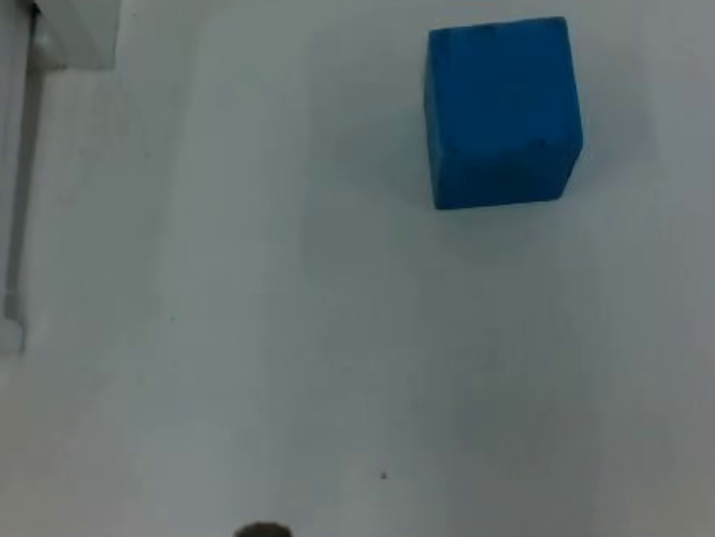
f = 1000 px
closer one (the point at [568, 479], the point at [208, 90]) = point at [568, 479]
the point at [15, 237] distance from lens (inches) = 15.6
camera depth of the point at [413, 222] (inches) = 15.5
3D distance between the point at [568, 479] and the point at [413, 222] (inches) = 4.5
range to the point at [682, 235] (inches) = 15.2
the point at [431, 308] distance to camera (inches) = 15.0
